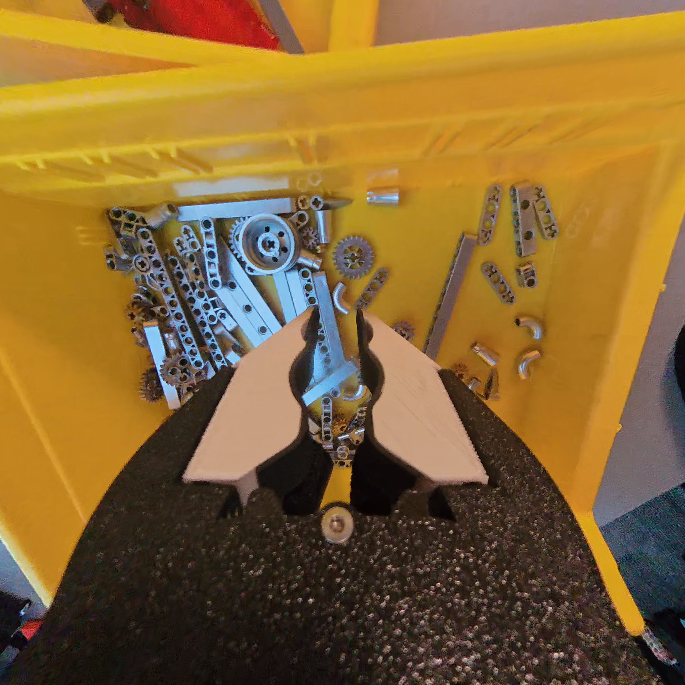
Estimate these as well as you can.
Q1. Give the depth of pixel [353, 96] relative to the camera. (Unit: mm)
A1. It's roughly 72 mm from the lens.

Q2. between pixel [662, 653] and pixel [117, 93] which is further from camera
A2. Pixel [662, 653].

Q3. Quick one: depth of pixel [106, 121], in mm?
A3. That's 78 mm.

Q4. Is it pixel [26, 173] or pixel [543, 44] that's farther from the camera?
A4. pixel [26, 173]

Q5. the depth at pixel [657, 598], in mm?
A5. Maybe 1210 mm.

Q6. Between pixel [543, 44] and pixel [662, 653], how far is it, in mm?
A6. Straight line: 2146 mm.

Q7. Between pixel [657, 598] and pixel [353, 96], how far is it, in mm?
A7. That's roughly 2085 mm.

